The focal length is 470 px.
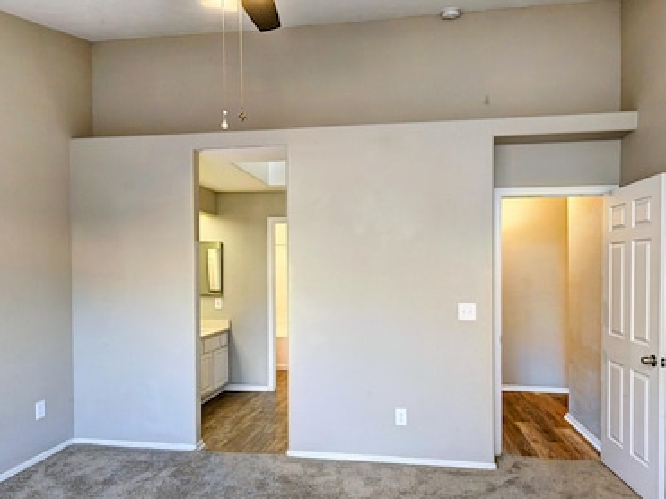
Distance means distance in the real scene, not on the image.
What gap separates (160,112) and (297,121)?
119cm

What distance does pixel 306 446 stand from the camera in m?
3.51

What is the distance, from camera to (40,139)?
363 cm

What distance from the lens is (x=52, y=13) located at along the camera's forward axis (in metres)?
3.48

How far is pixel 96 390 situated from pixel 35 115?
7.03ft

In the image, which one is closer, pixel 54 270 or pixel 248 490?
pixel 248 490

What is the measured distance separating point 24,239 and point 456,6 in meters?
3.53

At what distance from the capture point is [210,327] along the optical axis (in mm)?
5446

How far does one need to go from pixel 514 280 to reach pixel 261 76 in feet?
12.0

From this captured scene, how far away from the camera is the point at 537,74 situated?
350cm

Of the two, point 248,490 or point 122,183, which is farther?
point 122,183

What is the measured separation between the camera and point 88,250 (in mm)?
3851

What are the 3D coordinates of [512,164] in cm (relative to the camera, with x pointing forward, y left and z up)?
(350, -135, 63)

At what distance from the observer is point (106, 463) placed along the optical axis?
347cm

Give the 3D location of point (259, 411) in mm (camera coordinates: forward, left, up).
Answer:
(4753, 730, -1637)

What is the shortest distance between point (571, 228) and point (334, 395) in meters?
2.67

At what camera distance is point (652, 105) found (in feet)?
9.66

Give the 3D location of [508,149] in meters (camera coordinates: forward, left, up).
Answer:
(3.50, -1.32, 0.74)

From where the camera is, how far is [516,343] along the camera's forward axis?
5481 mm

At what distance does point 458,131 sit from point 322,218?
3.73 ft
